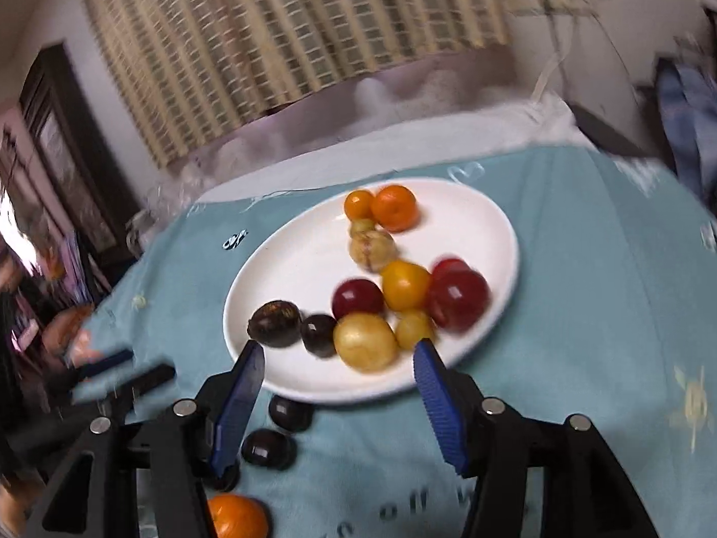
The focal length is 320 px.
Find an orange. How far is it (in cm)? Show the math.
Location: (394, 209)
Opposite edges: (388, 185), (400, 231)
Span in pixels = sqrt((400 - 388)**2 + (231 - 185)**2) = 48 px
True span ~ 4.6 cm
Depth = focal length * true span / span in pixels = 320 * 4.6 / 48 = 30.7 cm
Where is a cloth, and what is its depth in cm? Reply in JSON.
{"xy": [369, 477], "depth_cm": 15.1}
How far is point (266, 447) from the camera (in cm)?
16.8
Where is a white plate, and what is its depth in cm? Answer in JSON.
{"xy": [303, 261], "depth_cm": 33.7}
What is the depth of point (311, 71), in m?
0.819
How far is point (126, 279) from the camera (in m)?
0.530
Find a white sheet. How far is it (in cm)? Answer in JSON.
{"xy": [513, 124], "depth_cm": 40.0}
